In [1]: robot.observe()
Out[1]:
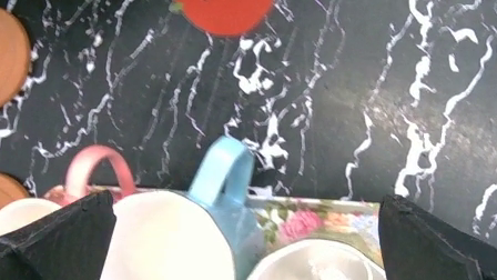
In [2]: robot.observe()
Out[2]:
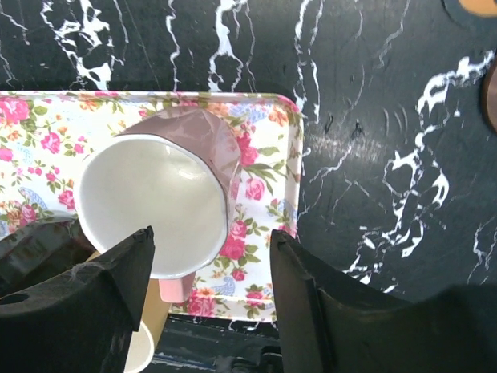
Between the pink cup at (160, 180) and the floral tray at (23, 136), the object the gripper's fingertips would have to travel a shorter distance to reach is the pink cup.
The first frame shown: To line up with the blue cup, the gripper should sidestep left.
